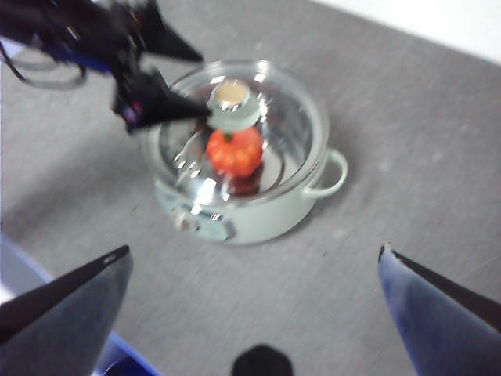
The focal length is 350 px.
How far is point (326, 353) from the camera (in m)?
0.44
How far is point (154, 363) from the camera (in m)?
0.45
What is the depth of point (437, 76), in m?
0.67
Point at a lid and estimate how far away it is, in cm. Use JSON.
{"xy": [290, 119], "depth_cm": 52.6}
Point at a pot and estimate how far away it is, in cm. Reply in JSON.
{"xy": [211, 205], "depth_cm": 39.9}
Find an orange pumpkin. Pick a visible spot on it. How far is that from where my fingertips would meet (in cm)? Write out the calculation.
Where the fingertips would meet: at (256, 254), depth ≈ 13.4 cm
Orange pumpkin: at (236, 153), depth ≈ 47.5 cm
Forward = object depth - fingertip depth = 47.5 - 13.4 = 34.1 cm
Right of the fingertips ≈ -2.8 cm
Down from the fingertips ≈ -7.1 cm
Straight-line distance = sqrt(forward^2 + right^2 + down^2) = sqrt(34.1^2 + (-2.8)^2 + (-7.1)^2) = 34.9 cm
